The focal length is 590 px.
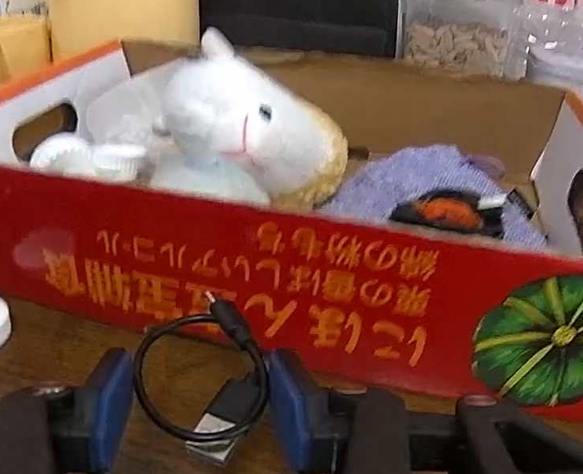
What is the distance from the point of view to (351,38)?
1.786ft

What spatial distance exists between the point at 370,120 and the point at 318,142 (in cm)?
13.1

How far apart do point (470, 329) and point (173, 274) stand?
0.353ft

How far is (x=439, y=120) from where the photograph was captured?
15.18 inches

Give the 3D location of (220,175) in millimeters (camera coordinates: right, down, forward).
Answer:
(-27, -24, 230)

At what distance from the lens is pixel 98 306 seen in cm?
23.7

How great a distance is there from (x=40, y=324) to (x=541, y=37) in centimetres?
53.3

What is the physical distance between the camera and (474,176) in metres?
0.294

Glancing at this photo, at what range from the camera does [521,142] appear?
1.237ft

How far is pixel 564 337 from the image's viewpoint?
0.185 metres

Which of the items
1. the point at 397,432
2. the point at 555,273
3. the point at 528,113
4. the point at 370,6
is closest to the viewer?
the point at 397,432

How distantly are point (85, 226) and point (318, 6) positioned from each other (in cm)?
40.7

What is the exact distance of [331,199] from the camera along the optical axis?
1.025ft

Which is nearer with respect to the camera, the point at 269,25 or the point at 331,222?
the point at 331,222

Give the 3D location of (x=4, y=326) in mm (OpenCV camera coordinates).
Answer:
(-117, 38, 223)

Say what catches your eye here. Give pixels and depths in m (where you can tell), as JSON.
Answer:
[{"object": "purple cloth", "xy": [423, 180]}, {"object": "coiled black USB cable", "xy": [200, 364]}, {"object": "white plush toy", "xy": [240, 124], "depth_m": 0.231}]

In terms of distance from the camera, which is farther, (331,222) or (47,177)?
(47,177)

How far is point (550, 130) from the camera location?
36.8 cm
